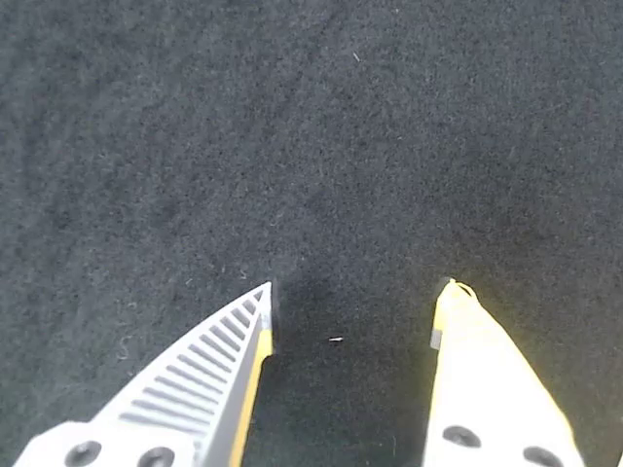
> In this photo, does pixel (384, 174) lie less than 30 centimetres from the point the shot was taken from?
yes
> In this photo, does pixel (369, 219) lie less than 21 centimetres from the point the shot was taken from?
yes
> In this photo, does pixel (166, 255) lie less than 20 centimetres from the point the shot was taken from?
yes
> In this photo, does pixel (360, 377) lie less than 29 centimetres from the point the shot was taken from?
yes
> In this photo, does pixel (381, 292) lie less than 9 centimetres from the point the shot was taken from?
no
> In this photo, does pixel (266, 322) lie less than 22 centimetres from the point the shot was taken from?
yes
